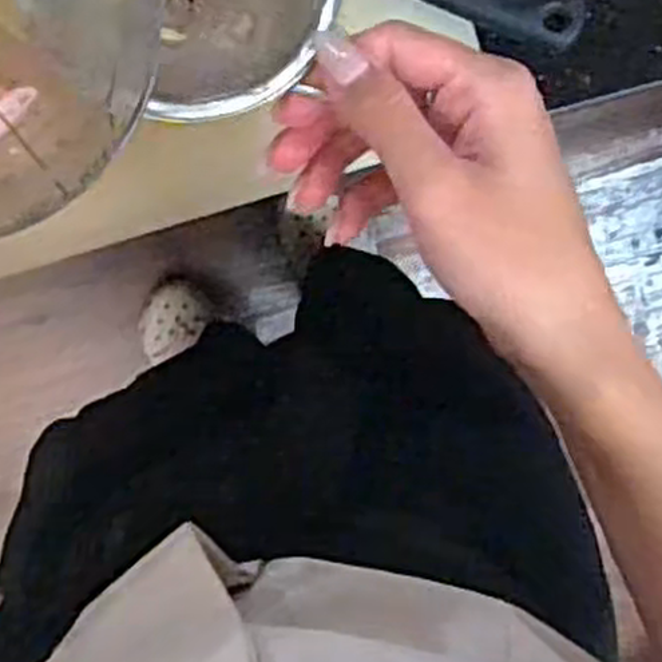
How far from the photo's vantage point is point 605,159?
1.339 meters

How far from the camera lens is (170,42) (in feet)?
1.105

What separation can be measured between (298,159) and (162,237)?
0.998 m

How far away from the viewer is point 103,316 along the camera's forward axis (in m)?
1.322

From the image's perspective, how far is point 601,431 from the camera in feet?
1.006

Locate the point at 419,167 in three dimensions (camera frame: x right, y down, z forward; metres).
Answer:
(0.026, -0.048, 0.288)

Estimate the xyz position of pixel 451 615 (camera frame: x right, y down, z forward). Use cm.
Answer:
(4.0, 9.2, 34.1)

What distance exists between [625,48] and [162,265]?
2.939ft

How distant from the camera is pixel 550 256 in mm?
291

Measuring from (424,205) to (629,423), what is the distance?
9.1 centimetres

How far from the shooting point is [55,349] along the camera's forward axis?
4.361ft

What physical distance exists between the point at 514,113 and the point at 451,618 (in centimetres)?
16.6

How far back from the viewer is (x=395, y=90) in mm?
296

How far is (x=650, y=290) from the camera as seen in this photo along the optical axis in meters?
1.398

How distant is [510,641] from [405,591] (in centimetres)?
3.7

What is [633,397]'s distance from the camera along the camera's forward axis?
30.5 centimetres

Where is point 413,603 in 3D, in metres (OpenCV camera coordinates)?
(0.028, 0.088, 0.343)
